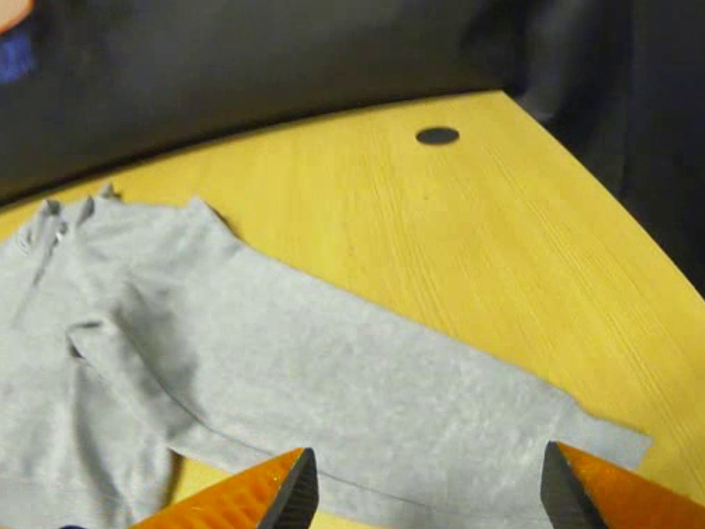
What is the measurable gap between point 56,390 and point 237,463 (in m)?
0.170

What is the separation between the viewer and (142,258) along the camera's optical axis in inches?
16.48

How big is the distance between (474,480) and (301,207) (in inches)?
13.81

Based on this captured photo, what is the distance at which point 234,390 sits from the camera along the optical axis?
1.040 ft

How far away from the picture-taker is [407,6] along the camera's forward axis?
1.758 ft

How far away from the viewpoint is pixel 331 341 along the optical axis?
0.342 metres

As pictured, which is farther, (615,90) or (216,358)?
(615,90)

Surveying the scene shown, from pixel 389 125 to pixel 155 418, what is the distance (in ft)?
1.617

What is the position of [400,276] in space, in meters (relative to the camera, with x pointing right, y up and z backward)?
(0.041, -0.012, -0.387)

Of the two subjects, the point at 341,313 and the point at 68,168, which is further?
the point at 68,168

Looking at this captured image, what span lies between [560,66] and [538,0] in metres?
0.139

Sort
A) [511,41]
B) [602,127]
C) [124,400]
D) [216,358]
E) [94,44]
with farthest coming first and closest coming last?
[602,127], [511,41], [94,44], [216,358], [124,400]

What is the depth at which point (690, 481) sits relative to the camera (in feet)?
0.635

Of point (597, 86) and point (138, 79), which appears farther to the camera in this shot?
point (597, 86)

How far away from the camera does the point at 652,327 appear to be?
293 mm

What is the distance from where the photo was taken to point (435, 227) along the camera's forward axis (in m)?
0.429

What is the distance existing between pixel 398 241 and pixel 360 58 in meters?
0.349

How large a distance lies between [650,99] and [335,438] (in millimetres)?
789

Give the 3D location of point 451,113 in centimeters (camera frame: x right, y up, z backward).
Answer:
(13.4, 24.5, -60.0)

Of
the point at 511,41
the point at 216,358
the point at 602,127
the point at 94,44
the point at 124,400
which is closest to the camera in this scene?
the point at 124,400

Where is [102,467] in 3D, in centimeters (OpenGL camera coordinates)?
(-18.3, -15.7, -25.3)

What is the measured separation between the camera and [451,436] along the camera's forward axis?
26.7cm

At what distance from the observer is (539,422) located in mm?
257
